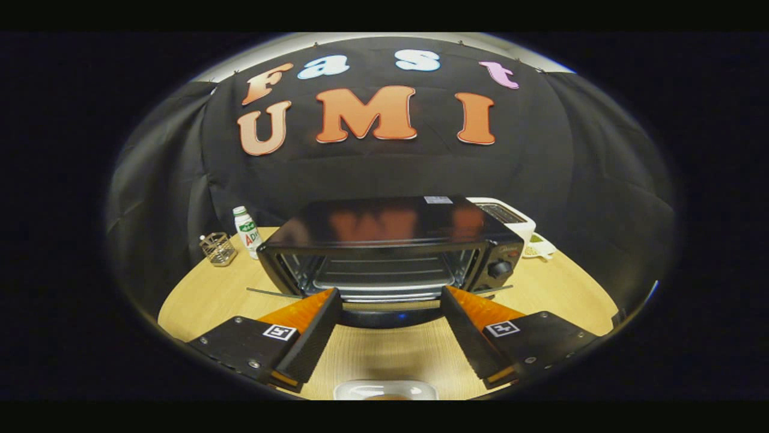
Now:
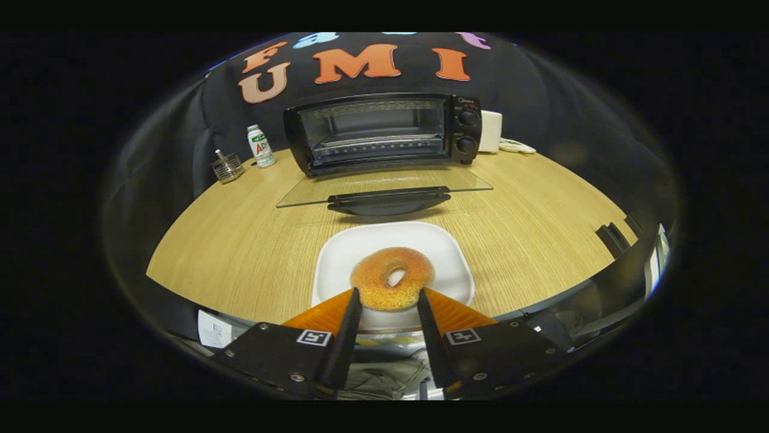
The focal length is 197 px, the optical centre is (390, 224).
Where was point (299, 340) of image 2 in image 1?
on the gripper
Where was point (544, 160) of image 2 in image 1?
[561, 260]
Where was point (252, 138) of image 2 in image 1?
[240, 226]
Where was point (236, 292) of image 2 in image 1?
out of view
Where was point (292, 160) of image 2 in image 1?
hidden
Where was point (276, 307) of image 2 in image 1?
out of view
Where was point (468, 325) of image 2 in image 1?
on the gripper
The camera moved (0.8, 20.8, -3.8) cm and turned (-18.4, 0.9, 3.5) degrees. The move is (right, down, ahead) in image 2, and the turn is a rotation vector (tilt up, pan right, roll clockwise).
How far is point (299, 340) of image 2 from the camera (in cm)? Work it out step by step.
Same point in image 1: it moves with the camera, so can't triangulate
Depth ≈ 6.4 cm
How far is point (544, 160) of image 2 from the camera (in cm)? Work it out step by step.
Same point in image 1: (561, 260)
Lens distortion: too large to triangulate
Depth ≈ 47.1 cm
